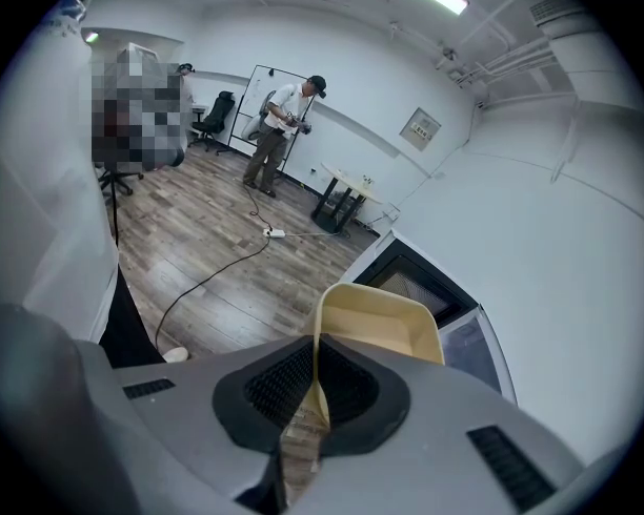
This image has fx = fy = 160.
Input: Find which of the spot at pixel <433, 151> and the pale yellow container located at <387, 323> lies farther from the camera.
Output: My answer is the spot at pixel <433, 151>.
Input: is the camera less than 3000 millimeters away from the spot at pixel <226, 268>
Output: Yes.
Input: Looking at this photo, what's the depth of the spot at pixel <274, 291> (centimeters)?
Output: Estimated at 120 centimeters.
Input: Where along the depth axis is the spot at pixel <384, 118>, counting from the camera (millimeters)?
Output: It's roughly 1880 millimeters from the lens.
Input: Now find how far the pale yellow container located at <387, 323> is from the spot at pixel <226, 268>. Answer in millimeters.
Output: I get 1239 millimeters.
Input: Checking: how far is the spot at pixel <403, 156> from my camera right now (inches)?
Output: It's roughly 84 inches from the lens.
